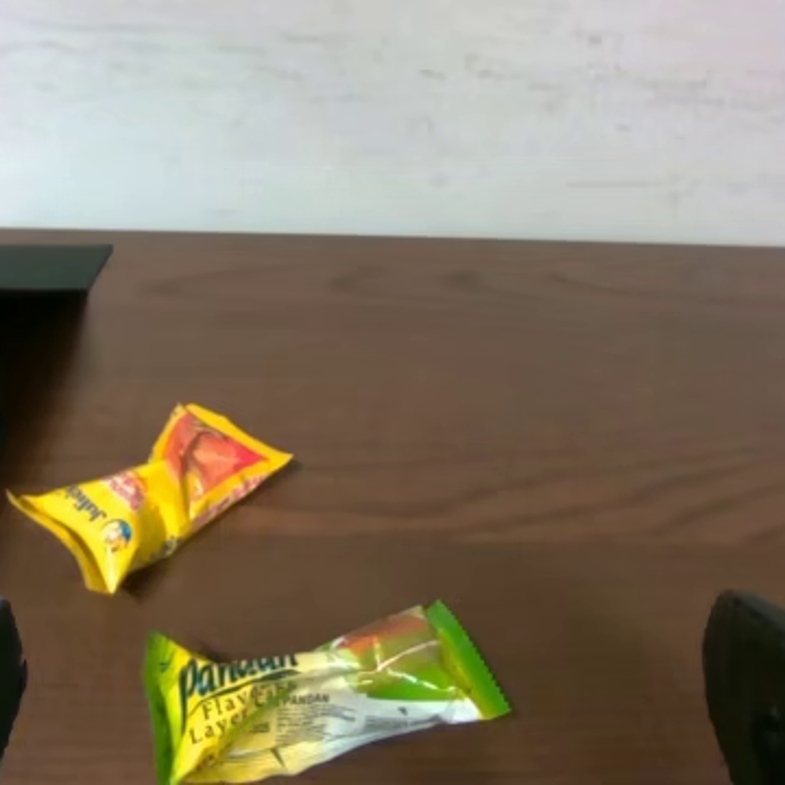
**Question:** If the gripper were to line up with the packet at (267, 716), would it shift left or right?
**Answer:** left

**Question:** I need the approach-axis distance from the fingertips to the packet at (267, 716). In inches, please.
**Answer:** 3.7 in

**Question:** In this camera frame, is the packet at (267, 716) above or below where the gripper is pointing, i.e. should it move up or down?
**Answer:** down

